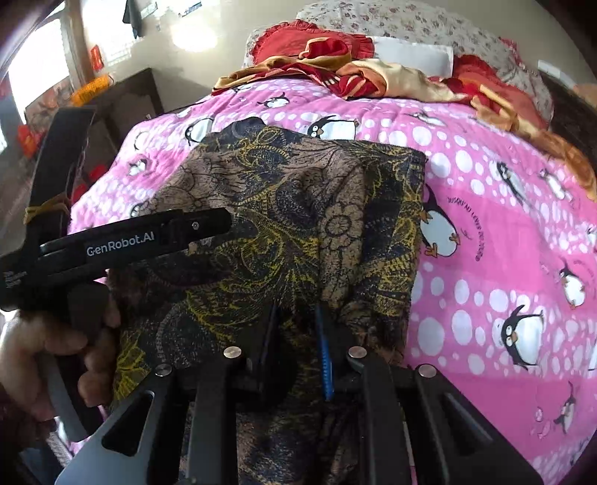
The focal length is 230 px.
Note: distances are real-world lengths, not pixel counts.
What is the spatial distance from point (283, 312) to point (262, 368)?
0.047 metres

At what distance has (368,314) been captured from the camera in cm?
10.8

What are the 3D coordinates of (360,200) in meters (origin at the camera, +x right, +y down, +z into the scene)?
(0.038, -0.030, 0.136)

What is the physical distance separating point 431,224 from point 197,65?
63.28 inches

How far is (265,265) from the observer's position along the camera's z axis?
13.4 centimetres

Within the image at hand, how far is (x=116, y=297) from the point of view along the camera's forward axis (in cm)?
12.5

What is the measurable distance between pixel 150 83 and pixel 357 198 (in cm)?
189.2

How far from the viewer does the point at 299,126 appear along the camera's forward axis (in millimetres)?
214

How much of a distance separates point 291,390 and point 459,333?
0.343 feet

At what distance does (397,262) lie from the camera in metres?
0.119

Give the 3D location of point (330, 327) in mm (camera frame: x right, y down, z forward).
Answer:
(13, 33, 95)

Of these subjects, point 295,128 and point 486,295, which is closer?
point 486,295

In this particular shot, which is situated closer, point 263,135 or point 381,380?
point 381,380

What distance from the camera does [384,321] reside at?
0.346ft

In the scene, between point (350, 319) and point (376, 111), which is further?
point (376, 111)

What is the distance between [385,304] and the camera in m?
0.109

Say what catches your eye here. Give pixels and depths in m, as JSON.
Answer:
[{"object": "garment", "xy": [298, 208], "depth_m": 0.146}]

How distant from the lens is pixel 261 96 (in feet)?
0.901
